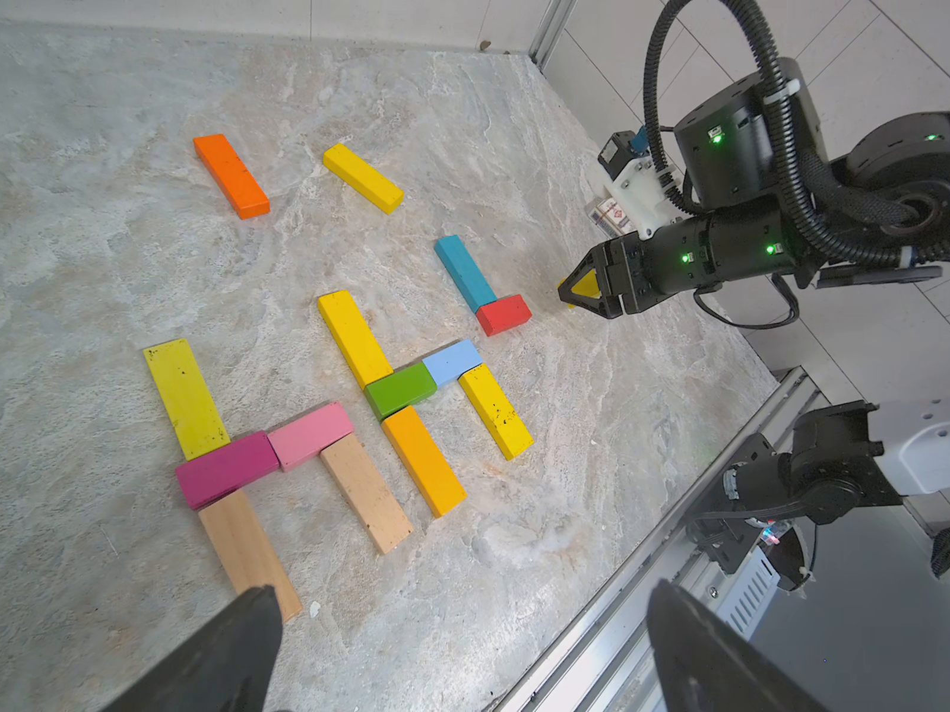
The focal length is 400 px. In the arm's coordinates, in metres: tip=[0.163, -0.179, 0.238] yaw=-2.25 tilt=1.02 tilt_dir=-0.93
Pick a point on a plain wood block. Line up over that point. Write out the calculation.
Plain wood block: pixel (346, 458)
Going straight down, the gripper lands at: (345, 604)
Offset right in the picture ≈ -0.013 m
Offset up in the picture ≈ 0.096 m
Picture right, in the arm's axes = (cos(yaw), sin(yaw)) = (cos(-2.25), sin(-2.25)) = (-0.628, -0.778)
Picture up, in the arm's axes = (-sin(yaw), cos(yaw)) = (0.778, -0.628)
Move = offset right × picture right + offset up × picture up = -0.013 × (-0.628, -0.778) + 0.096 × (0.778, -0.628) = (0.083, -0.050) m
Goal = tip + move = (0.163, -0.179) + (0.083, -0.050) = (0.246, -0.229) m
Length of the move = √(0.083² + (-0.050)²) = 0.097 m
Lined up before the move (within 0.02 m)? 0.097 ≥ 0.02, so no
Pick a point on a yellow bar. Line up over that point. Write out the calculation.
Yellow bar: pixel (180, 381)
Going straight down, the gripper lands at: (345, 604)
Offset right in the picture ≈ -0.138 m
Offset up in the picture ≈ 0.136 m
Picture right, in the arm's axes = (cos(yaw), sin(yaw)) = (cos(-2.25), sin(-2.25)) = (-0.628, -0.778)
Picture up, in the arm's axes = (-sin(yaw), cos(yaw)) = (0.778, -0.628)
Move = offset right × picture right + offset up × picture up = -0.138 × (-0.628, -0.778) + 0.136 × (0.778, -0.628) = (0.192, 0.022) m
Goal = tip + move = (0.163, -0.179) + (0.192, 0.022) = (0.355, -0.157) m
Length of the move = √(0.192² + 0.022²) = 0.193 m
Lined up before the move (within 0.02 m)? 0.193 ≥ 0.02, so no
